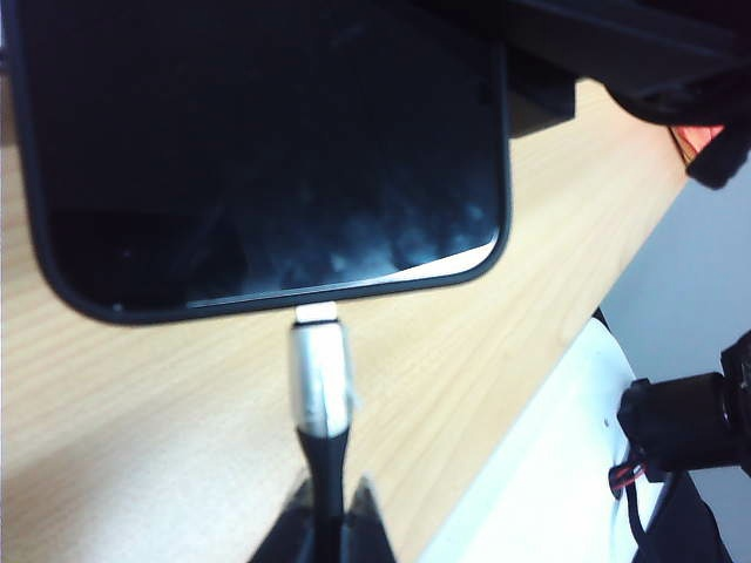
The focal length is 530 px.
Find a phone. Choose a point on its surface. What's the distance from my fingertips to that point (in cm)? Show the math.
Where the fingertips would meet: at (333, 496), depth ≈ 9.5 cm
Phone: at (269, 153), depth ≈ 8.0 cm
Ahead = object depth − fingertip depth = 8.0 − 9.5 = -1.5 cm
Right of the fingertips ≈ -0.8 cm
Down from the fingertips ≈ -5.7 cm
Total distance = √(ahead² + right² + down²) = √((-1.5)² + (-0.8)² + (-5.7)²) = 5.9 cm
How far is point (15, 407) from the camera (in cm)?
13.0
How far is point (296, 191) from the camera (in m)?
0.082
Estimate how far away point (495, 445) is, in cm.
26.4
